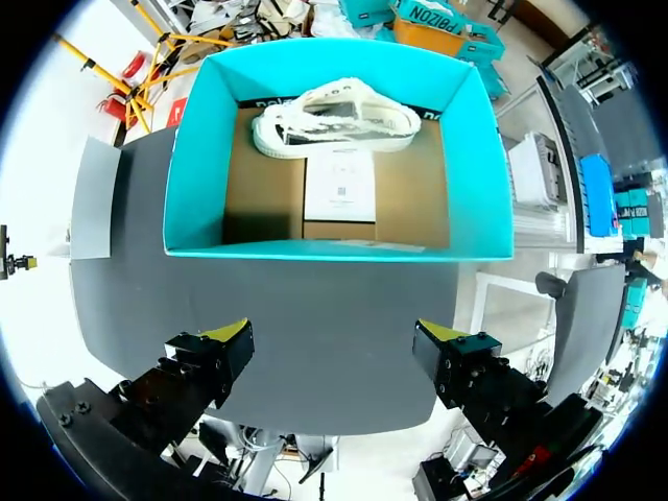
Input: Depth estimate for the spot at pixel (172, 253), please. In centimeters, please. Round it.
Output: Roughly 19 cm from the viewpoint.
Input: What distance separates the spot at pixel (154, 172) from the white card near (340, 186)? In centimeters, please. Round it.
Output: They're about 41 cm apart.
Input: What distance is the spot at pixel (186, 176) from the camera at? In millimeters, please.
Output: It's about 222 mm away.
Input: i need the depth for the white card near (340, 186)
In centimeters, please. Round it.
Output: Looks like 35 cm.
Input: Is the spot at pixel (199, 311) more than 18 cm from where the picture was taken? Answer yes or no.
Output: Yes
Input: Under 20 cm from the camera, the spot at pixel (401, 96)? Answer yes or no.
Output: No
